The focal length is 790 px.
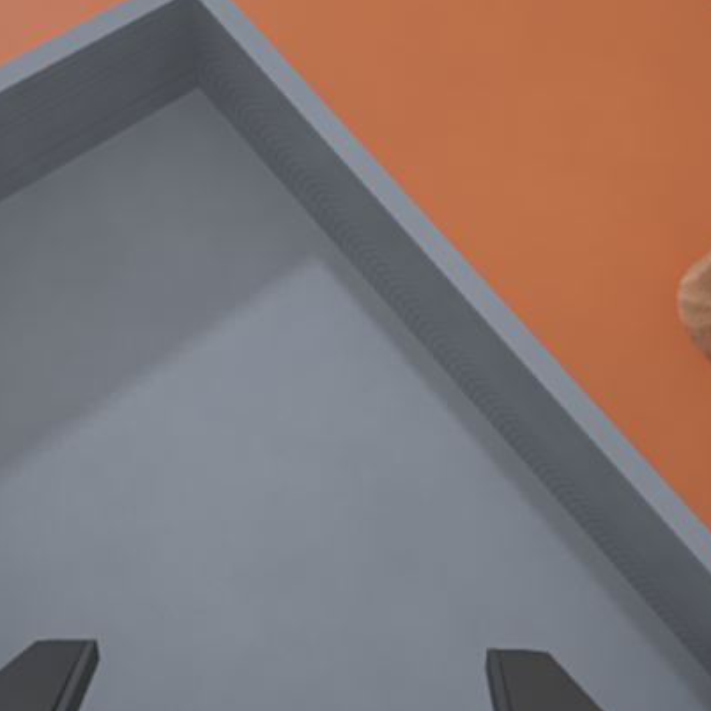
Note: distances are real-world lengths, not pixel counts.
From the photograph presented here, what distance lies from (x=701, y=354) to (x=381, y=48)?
0.140 metres

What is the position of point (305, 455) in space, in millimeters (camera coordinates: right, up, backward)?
(-13, -27, -208)

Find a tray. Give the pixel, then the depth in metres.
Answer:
[260, 483], 0.204 metres

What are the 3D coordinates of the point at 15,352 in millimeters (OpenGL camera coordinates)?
(-90, 1, -206)

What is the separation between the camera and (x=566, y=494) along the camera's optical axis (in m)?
0.207

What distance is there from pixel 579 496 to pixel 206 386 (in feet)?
0.335

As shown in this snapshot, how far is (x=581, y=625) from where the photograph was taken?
0.203m

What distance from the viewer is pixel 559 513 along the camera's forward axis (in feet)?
0.697

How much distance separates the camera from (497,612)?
201 mm

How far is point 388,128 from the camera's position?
0.820 ft

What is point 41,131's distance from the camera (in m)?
0.209

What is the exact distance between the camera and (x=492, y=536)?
0.682 ft

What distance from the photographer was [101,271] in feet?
0.713
